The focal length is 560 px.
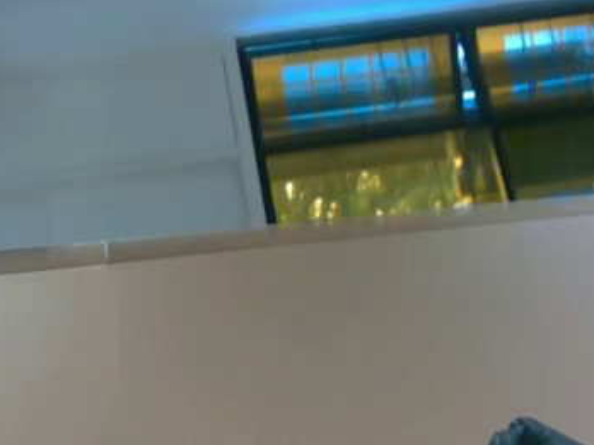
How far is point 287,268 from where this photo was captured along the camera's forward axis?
2.660ft

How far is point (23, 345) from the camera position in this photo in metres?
0.709

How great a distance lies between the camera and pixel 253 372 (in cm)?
75.5

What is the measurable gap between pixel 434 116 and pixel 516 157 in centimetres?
41.5

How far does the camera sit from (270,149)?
262.4 centimetres

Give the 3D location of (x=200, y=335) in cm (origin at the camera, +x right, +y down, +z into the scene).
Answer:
(-13.6, 15.7, 75.8)

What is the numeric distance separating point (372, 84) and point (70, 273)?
2.240m

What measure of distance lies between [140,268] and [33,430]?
0.844 feet

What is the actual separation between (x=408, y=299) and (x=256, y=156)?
5.991ft

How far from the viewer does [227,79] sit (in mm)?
2659

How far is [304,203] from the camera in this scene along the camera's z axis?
8.437ft

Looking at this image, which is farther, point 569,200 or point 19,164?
point 19,164

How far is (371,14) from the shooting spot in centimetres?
269.1

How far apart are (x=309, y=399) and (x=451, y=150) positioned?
7.057ft

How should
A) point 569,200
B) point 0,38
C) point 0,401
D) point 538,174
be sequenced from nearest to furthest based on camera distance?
point 0,401 → point 569,200 → point 0,38 → point 538,174

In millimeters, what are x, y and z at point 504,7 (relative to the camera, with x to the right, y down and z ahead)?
(981, -1027, 2816)

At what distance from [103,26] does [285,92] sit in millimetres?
890

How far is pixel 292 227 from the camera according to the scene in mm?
834

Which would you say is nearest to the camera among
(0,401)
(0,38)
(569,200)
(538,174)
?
(0,401)

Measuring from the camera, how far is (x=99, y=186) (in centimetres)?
244.3

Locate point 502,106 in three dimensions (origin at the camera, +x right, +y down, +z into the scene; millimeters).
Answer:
(950, -539, 2730)

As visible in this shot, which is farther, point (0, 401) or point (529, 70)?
point (529, 70)

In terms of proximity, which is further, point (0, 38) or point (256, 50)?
point (256, 50)
